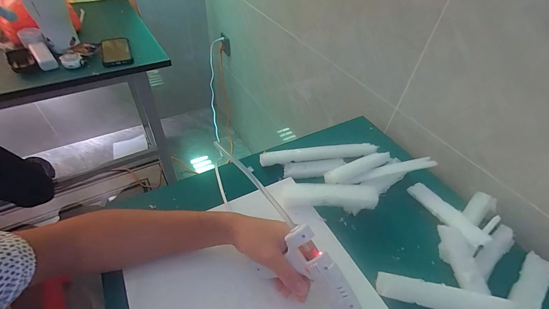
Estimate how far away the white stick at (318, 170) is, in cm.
53.2
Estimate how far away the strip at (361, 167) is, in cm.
52.0
